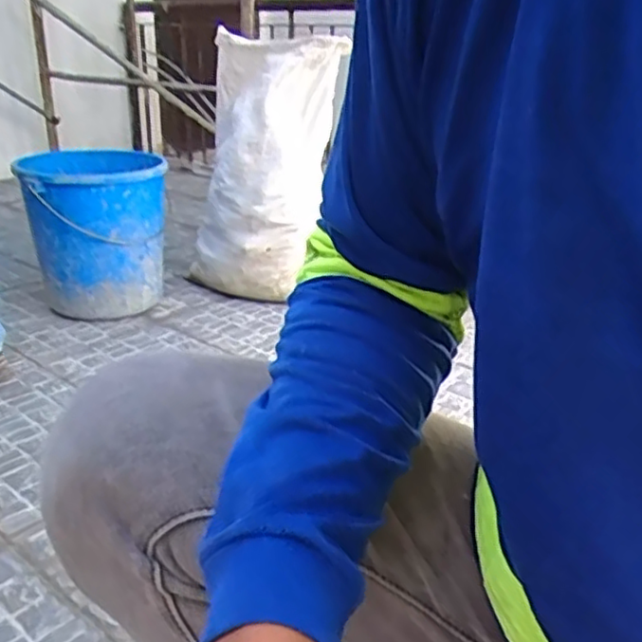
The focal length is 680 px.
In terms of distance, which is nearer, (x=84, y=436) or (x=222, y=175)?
(x=84, y=436)

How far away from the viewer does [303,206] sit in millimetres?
1621

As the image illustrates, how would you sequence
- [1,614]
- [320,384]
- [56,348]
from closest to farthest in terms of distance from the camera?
[320,384]
[1,614]
[56,348]

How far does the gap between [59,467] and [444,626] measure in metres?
0.218

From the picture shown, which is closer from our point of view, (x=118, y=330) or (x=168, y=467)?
(x=168, y=467)

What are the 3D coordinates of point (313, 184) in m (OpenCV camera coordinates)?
(-0.018, -0.327, 1.638)

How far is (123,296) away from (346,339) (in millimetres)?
1320

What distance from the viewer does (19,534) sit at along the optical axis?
942mm

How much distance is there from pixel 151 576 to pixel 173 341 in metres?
1.243

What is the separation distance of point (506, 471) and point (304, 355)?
0.123m

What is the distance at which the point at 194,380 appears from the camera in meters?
0.360

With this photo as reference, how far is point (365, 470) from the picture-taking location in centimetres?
28.8

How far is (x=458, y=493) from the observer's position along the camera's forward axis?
0.395m

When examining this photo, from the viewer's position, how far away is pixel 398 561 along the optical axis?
1.178 feet

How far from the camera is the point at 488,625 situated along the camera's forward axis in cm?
36.8

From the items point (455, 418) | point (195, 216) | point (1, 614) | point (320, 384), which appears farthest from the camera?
point (195, 216)

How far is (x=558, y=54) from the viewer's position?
0.182m

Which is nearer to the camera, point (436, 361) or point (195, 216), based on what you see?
point (436, 361)

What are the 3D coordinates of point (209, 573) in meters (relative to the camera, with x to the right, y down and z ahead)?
(-0.044, 0.098, 0.262)

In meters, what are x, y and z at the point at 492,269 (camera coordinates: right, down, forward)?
(0.055, -0.017, 0.221)

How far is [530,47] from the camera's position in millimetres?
190

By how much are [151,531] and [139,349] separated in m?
1.241

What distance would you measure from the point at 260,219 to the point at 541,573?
1432mm
